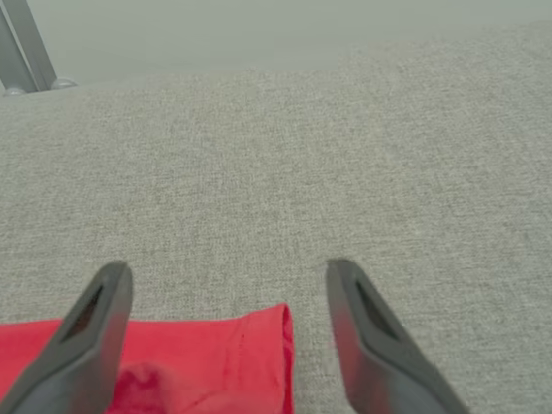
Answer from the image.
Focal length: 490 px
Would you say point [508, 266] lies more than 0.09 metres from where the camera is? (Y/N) Y
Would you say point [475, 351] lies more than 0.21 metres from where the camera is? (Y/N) N
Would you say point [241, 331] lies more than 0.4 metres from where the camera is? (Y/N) N
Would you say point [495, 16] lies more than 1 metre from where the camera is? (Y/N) N
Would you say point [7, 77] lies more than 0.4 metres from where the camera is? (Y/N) Y
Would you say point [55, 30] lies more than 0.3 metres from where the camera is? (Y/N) Y
